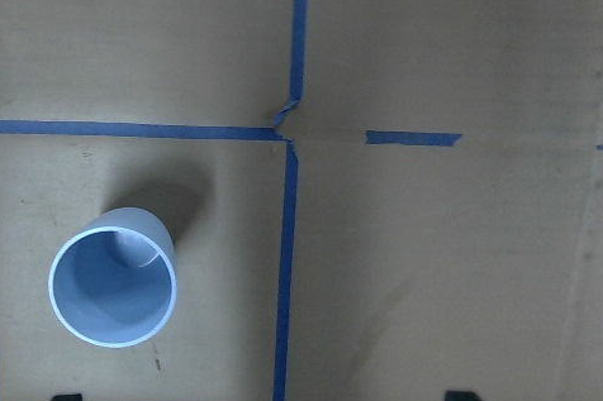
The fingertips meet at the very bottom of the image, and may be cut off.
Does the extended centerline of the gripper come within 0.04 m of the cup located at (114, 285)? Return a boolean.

false

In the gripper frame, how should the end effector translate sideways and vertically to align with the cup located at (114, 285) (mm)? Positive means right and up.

(-92, -44)

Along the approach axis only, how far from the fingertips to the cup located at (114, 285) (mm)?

275

